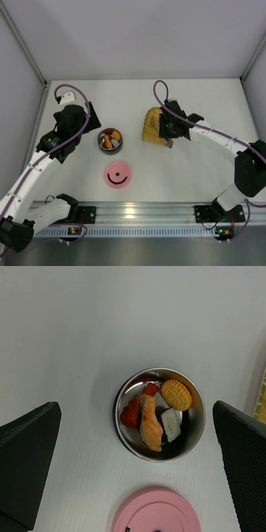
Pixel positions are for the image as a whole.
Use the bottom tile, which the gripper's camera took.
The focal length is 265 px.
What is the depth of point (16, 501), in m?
0.098
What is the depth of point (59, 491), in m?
0.350
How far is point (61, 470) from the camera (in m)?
0.355
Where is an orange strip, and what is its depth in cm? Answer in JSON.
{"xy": [149, 417], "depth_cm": 33.8}
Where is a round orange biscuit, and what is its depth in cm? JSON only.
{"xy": [175, 394], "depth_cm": 36.1}
